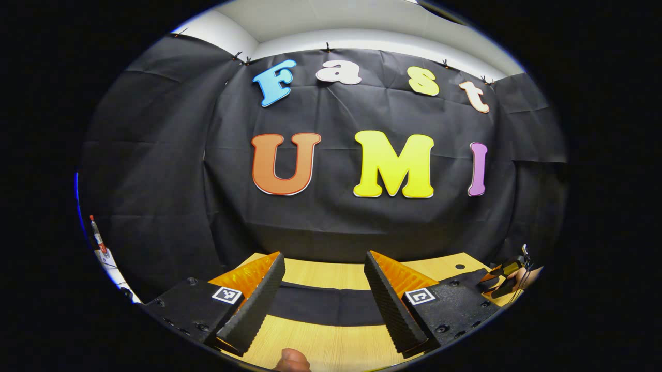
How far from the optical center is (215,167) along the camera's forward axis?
670 mm

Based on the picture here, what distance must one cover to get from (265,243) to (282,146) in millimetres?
512

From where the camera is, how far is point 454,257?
2.075 feet

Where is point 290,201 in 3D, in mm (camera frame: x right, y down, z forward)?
(-162, 60, 666)

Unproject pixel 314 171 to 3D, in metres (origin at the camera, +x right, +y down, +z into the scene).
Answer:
(-0.062, -0.075, 0.657)

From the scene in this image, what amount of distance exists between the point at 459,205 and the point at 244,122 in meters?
1.17

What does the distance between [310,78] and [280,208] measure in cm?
76.1

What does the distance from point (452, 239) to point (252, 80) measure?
152.8 centimetres

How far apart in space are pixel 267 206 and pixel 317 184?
24.5 centimetres

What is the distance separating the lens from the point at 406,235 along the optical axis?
64.8cm

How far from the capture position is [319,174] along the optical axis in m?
0.65

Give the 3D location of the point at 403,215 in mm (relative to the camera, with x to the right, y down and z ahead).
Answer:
(305, 126, 631)

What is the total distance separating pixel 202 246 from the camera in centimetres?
64.7

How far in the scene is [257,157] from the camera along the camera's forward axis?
69.7 cm

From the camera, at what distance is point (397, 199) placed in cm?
62.8

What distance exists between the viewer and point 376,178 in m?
0.63

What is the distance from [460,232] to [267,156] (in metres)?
1.05

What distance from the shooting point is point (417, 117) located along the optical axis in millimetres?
605
